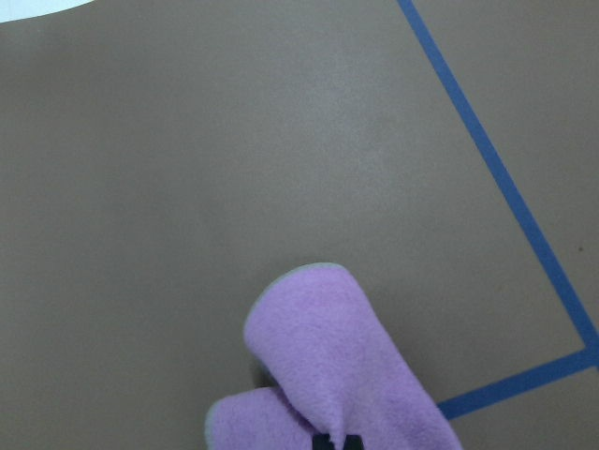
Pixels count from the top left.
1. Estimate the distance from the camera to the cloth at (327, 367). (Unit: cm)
19.0 cm.
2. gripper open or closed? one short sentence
It looks closed or nearly closed, with its dark tips close together at the bottom edge.
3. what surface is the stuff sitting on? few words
Flat grey surface, probably a tabletop
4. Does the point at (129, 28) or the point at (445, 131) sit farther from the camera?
The point at (129, 28).
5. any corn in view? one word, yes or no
No
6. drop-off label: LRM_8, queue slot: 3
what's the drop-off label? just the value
LRM_8
